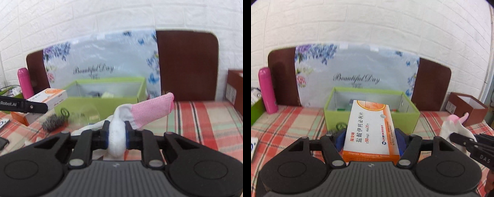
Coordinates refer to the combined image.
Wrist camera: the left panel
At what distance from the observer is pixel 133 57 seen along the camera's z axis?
428mm

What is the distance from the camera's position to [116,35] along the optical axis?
1.356 feet

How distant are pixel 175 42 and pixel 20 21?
0.78m

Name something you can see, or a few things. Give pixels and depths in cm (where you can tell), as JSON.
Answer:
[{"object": "plaid desk", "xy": [206, 129], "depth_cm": 28.8}, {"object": "sock", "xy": [144, 111]}, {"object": "metal scourer", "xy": [52, 122], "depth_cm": 35.7}]

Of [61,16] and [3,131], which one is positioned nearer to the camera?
[3,131]

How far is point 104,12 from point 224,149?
21.34 inches

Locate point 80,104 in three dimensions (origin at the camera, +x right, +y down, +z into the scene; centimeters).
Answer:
(-11.3, 1.8, 36.1)

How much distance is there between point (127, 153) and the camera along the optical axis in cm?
27.6

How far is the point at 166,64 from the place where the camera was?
41.0cm

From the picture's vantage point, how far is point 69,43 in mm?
466

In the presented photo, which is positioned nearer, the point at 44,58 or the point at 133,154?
the point at 133,154

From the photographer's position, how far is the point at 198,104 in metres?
0.39

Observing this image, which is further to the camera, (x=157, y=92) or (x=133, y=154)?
(x=157, y=92)

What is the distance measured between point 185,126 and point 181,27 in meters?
0.31

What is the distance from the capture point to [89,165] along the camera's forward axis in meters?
0.06

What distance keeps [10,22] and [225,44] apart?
1.10m

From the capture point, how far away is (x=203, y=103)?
391 mm

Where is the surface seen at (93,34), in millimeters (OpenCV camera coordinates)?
(-101, -235, 450)
